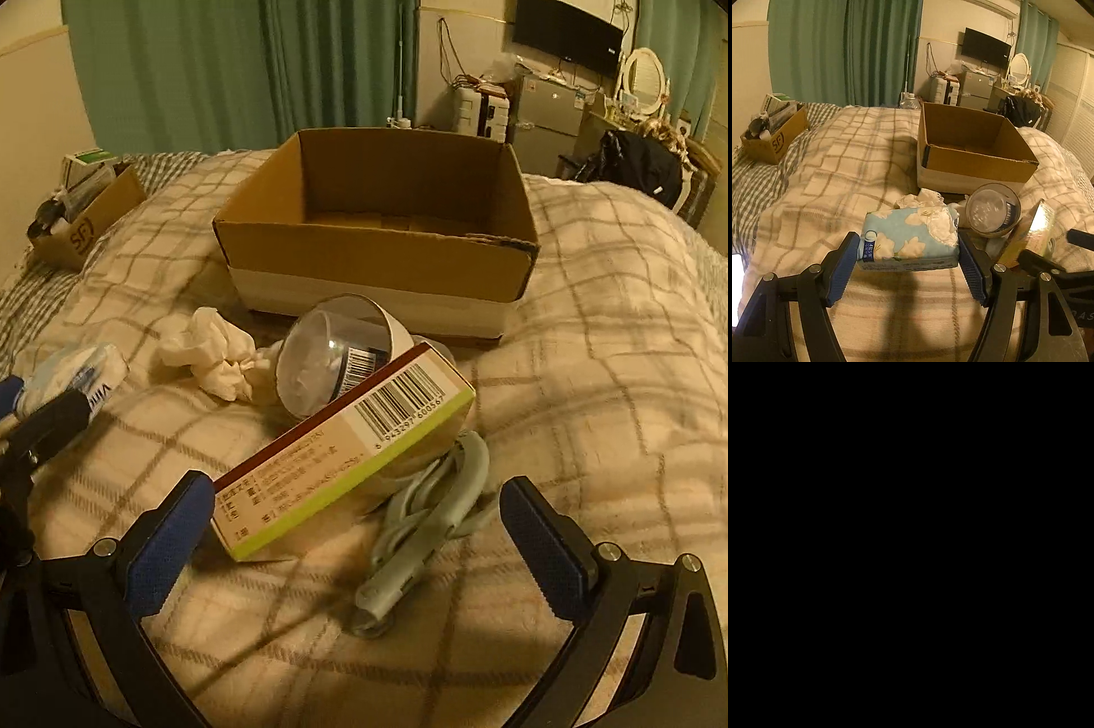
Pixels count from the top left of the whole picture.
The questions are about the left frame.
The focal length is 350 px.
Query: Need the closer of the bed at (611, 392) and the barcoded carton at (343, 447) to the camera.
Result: The barcoded carton, by the look of it.
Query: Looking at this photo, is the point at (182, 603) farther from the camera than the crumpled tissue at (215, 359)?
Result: nope
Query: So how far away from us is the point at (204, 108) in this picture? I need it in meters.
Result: I'd estimate 1.062 m.
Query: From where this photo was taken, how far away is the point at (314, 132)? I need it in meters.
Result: 0.296 m.
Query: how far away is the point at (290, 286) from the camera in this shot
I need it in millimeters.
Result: It's about 239 mm away.
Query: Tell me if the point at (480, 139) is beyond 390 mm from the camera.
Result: nope
